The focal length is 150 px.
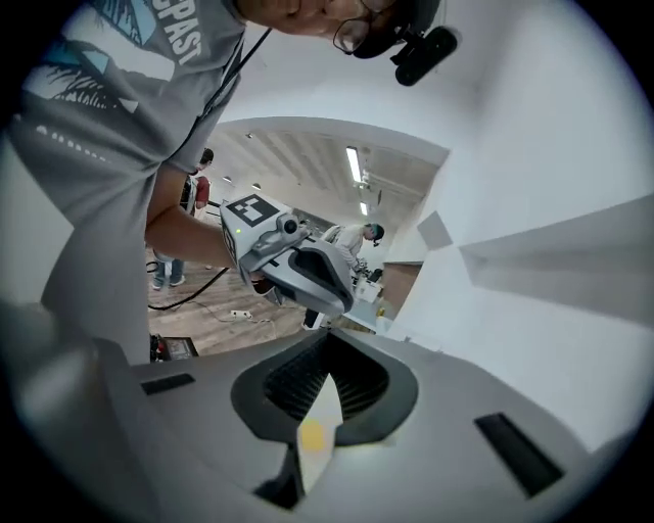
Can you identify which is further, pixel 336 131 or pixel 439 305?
pixel 336 131

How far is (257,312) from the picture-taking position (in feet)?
6.146

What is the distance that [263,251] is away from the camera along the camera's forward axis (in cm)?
16.7

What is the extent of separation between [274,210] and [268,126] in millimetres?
1787

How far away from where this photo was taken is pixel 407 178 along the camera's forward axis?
9.159 feet

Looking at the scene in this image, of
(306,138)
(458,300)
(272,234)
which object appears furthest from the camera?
(306,138)

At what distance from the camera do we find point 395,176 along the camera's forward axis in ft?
9.513

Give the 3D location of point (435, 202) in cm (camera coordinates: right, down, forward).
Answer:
(62.8, -33.9, 78.5)

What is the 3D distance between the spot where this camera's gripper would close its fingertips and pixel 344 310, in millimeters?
45

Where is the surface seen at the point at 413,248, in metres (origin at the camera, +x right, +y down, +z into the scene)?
(1.123, -0.148, 1.937)

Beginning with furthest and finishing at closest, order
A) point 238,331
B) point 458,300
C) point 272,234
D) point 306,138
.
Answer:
point 306,138 → point 238,331 → point 458,300 → point 272,234

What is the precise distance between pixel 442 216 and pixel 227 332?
1.990m

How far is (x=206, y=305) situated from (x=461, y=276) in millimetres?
2288

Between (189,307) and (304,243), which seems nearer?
(304,243)

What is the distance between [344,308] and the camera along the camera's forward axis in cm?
14.5

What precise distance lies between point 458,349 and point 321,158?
5216 millimetres

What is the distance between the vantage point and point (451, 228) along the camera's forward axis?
27.79 inches

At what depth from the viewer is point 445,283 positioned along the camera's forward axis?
708 millimetres

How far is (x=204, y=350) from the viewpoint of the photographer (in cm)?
96.3

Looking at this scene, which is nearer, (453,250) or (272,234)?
(272,234)

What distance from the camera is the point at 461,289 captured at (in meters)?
0.666

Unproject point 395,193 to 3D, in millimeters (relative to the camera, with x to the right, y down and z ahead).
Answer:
(1401, -1409, 2999)

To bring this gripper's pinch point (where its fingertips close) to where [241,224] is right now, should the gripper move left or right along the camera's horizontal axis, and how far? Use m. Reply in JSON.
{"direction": "left", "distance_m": 0.095}

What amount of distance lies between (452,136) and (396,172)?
8.035ft

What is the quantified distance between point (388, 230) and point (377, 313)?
4809 mm

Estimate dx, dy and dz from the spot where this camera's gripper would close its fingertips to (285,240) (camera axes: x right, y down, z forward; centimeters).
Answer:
(-4.7, -7.6, 7.6)

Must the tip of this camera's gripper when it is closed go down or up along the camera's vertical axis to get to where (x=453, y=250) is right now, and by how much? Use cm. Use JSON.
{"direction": "up", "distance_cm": 10.1}
